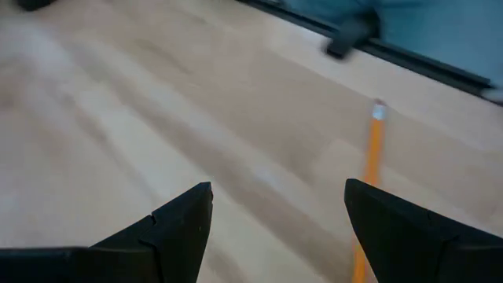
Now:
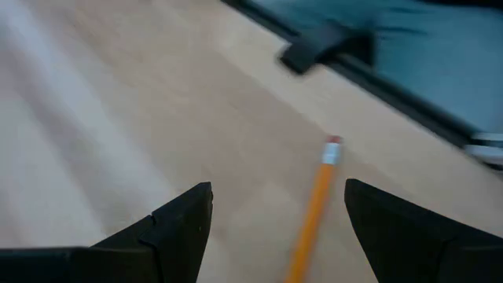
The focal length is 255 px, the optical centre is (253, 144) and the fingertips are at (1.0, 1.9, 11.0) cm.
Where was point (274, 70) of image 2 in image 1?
[321, 59]
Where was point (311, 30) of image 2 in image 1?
[344, 25]
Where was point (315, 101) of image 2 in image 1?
[358, 76]
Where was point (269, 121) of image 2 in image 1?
[325, 96]
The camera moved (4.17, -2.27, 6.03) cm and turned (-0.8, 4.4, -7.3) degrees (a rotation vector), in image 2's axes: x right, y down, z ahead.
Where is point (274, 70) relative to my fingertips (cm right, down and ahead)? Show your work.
In image 1: (321, 59)
Lens distortion: small
With the camera's turn undone = (321, 59) rotated by (0.8, -4.4, 7.3) degrees = (311, 65)
Parallax in x = 311 - 274 = 37 px
Pixels from centre = 311 - 253 = 58 px
Depth = (focal length * move right - pixels from centre * move ahead) / parallax = (255 * 4.17 - 58 * 6.03) / 37 = (1063.35 - 349.74) / 37 = 713.61 / 37 = 19.3 cm
Right of the camera = (x - centre x) * depth / focal length = (274 - 253) * 19.3 / 255 = 1.6 cm
Down from the camera = (y - centre y) * depth / focal length = (70 - 144) * 19.3 / 255 = -5.6 cm
Offset = (right, down, depth) - fingertips = (1.6, -5.6, 19.3) - (1.0, 1.9, 11.0) = (0.6, -7.5, 8.3) cm
Between the fingers? no
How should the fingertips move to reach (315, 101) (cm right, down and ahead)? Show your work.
In image 1: (358, 76)
Lens distortion: small
With the camera's turn undone = (358, 76) rotated by (0.8, -4.4, 7.3) degrees = (344, 87)
Parallax in x = 344 - 315 = 29 px
Pixels from centre = 344 - 253 = 91 px
Depth = (focal length * move right - pixels from centre * move ahead) / parallax = (255 * 4.17 - 91 * 6.03) / 29 = (1063.35 - 548.73) / 29 = 514.62 / 29 = 17.7 cm
Right of the camera = (x - centre x) * depth / focal length = (315 - 253) * 17.7 / 255 = 4.3 cm
Down from the camera = (y - centre y) * depth / focal length = (101 - 144) * 17.7 / 255 = -3.0 cm
Offset = (right, down, depth) - fingertips = (4.3, -3.0, 17.7) - (1.0, 1.9, 11.0) = (3.3, -4.9, 6.7) cm
Between the fingers? no
